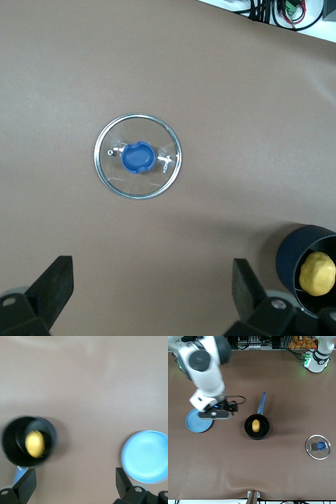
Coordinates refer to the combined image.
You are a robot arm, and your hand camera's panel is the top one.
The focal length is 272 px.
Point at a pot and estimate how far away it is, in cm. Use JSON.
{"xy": [289, 258], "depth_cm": 54.1}
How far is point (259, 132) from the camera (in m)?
0.569
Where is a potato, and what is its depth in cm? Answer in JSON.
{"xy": [318, 273], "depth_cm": 53.8}
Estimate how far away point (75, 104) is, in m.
0.530
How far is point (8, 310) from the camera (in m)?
0.098
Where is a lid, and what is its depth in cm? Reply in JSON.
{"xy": [153, 184], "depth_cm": 55.7}
